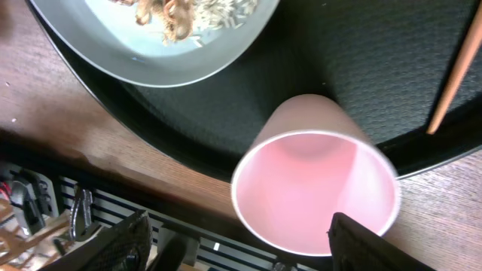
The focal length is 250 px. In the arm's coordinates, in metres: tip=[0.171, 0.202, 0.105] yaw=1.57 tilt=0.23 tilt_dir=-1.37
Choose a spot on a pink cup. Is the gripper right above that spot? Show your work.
Pink cup: at (313, 172)
Going straight down, the gripper lands at: (271, 115)
Gap right in the picture ≈ 0.035 m
Gap up in the picture ≈ -0.030 m
Picture right, in the arm's axes = (cos(yaw), sin(yaw)) = (cos(1.57), sin(1.57)) = (0.001, 1.000)
Picture up, in the arm's axes = (-sin(yaw), cos(yaw)) = (-1.000, 0.001)
Move = gap right × picture right + gap up × picture up = 0.035 × (0.001, 1.000) + (-0.030) × (-1.000, 0.001) = (0.030, 0.035) m
Target = tip + move = (0.171, 0.202) + (0.030, 0.035) = (0.201, 0.237) m
Distance to move = √(0.030² + 0.035²) = 0.046 m
Lined up (within 0.02 m)? 0.046 ≥ 0.02, so no
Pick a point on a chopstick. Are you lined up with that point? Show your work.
Chopstick: at (461, 70)
Going straight down, the gripper lands at: (271, 115)
Gap right in the picture ≈ 0.112 m
Gap up in the picture ≈ 0.044 m
Picture right, in the arm's axes = (cos(yaw), sin(yaw)) = (cos(1.57), sin(1.57)) = (0.001, 1.000)
Picture up, in the arm's axes = (-sin(yaw), cos(yaw)) = (-1.000, 0.001)
Move = gap right × picture right + gap up × picture up = 0.112 × (0.001, 1.000) + 0.044 × (-1.000, 0.001) = (-0.044, 0.112) m
Target = tip + move = (0.171, 0.202) + (-0.044, 0.112) = (0.127, 0.314) m
Distance to move = √((-0.044)² + 0.112²) = 0.120 m
Lined up (within 0.02 m)? 0.120 ≥ 0.02, so no
